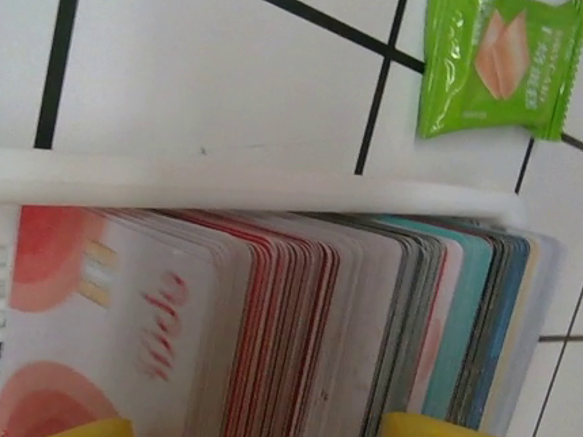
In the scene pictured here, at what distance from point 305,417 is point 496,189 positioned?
16.1 centimetres

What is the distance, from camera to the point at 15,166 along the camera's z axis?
0.08 metres

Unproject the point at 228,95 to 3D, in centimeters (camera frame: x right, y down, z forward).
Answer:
(-1.7, -3.3, 14.4)

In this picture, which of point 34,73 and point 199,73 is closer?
point 34,73

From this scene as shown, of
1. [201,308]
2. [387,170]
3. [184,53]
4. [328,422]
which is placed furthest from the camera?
[387,170]

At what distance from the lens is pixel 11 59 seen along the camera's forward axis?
0.11 metres

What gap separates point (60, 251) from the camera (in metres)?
0.11

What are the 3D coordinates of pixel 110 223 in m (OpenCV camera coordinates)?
(-0.034, 0.001, 0.098)

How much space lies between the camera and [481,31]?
179mm

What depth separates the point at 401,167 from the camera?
0.19m

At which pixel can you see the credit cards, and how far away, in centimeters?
(257, 364), 9.3 centimeters

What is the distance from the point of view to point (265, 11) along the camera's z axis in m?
0.14

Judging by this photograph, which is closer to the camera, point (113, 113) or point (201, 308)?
point (201, 308)

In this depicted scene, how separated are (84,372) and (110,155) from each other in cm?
5.2

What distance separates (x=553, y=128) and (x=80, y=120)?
0.18 metres

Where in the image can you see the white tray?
(150, 174)

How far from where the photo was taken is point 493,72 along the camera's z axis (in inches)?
7.48

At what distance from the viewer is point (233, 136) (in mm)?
147

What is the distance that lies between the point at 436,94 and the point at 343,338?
108mm
